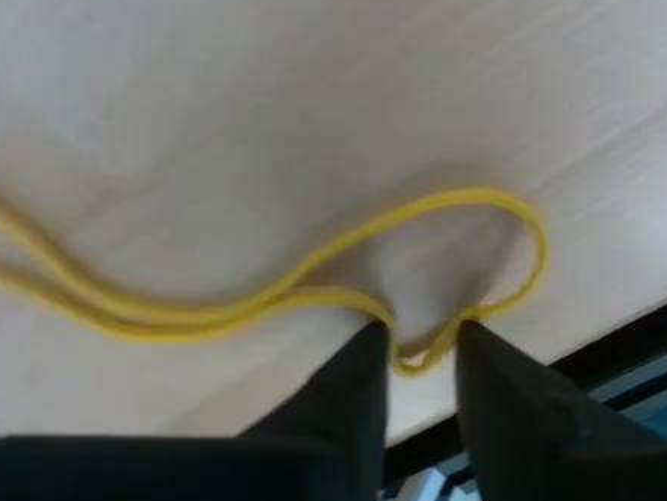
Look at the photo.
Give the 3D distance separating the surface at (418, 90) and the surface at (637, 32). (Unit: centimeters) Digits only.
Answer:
2.9
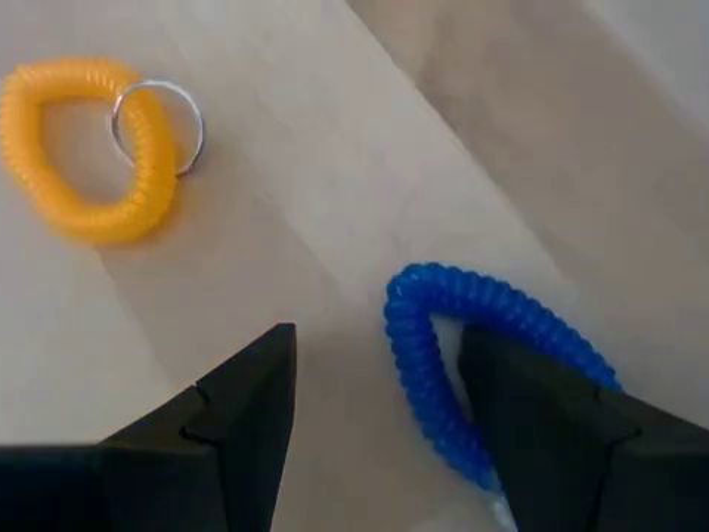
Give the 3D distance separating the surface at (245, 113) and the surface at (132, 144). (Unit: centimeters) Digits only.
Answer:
3.0
